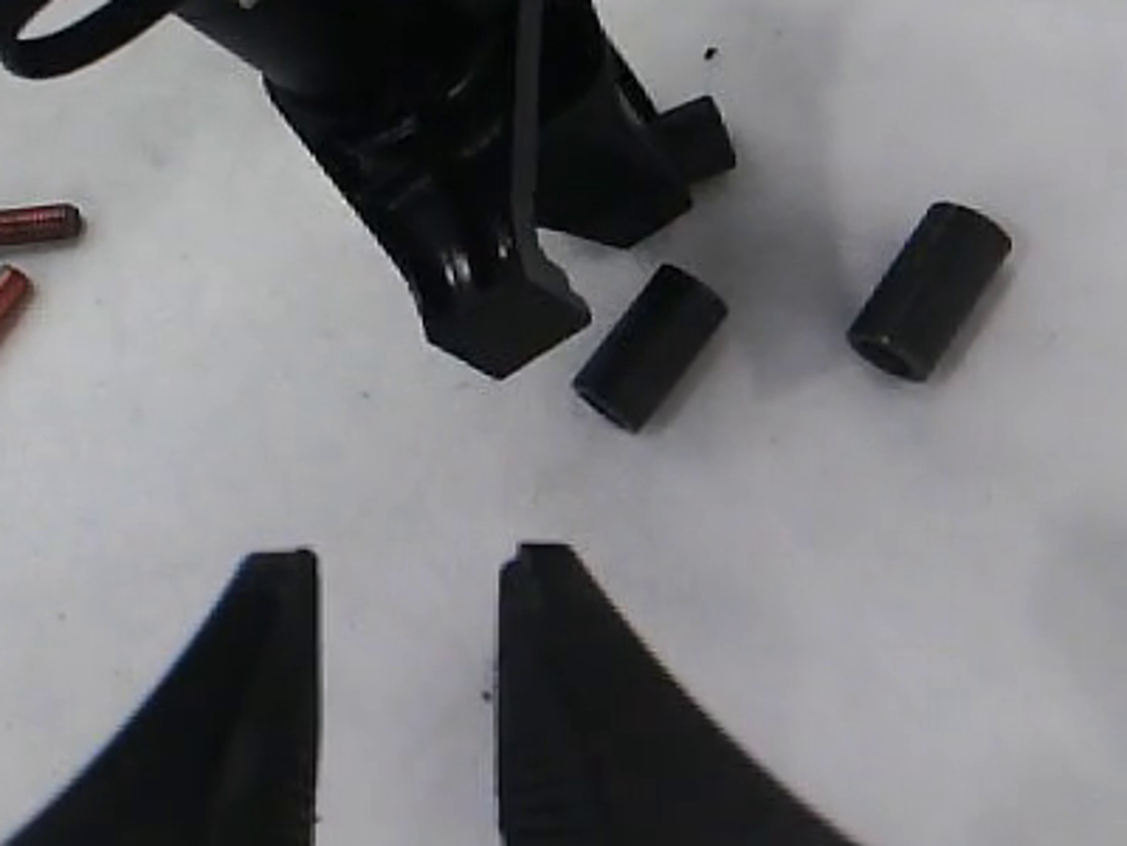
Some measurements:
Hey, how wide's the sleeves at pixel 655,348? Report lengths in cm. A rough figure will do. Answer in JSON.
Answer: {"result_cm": 2}
